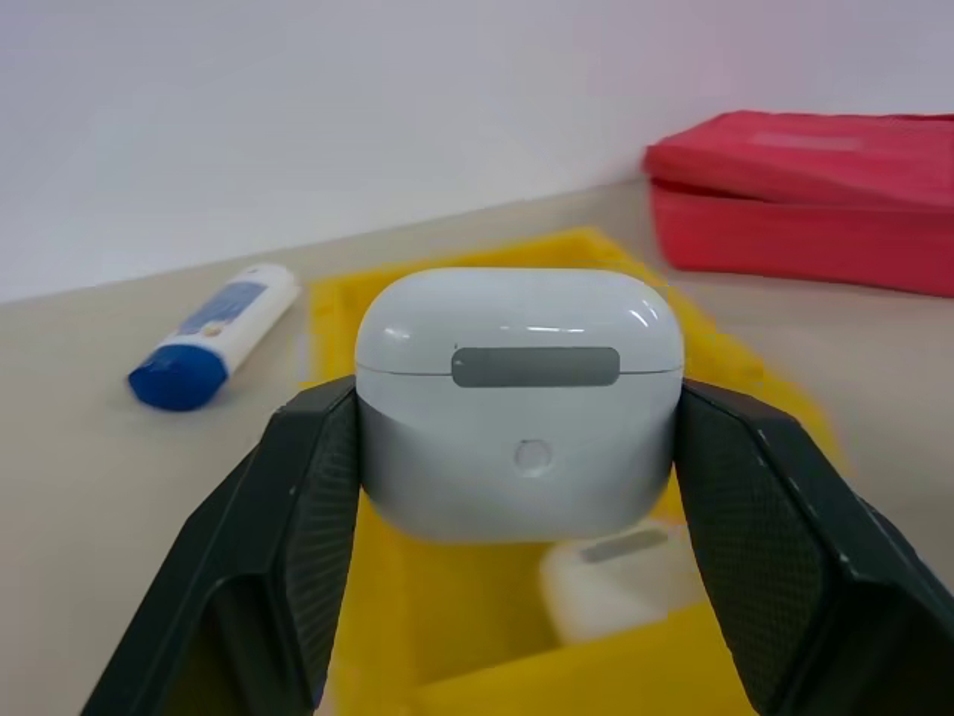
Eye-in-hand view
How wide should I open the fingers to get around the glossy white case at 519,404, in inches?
1.9 inches
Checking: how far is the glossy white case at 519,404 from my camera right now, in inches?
3.4 inches
